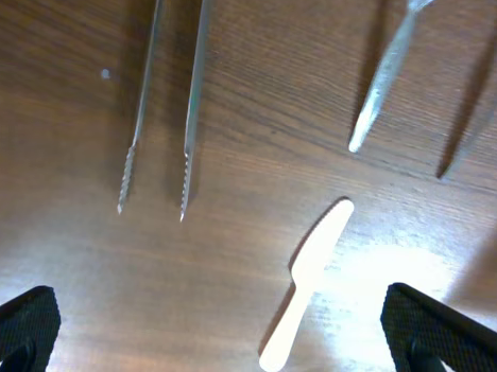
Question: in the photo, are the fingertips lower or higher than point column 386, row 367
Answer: higher

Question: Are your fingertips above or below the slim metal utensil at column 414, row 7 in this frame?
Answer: below

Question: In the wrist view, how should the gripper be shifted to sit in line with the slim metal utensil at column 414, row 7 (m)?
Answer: 0.112 to the right; 0.076 up

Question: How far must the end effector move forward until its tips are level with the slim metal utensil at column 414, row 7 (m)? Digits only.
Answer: 0.153

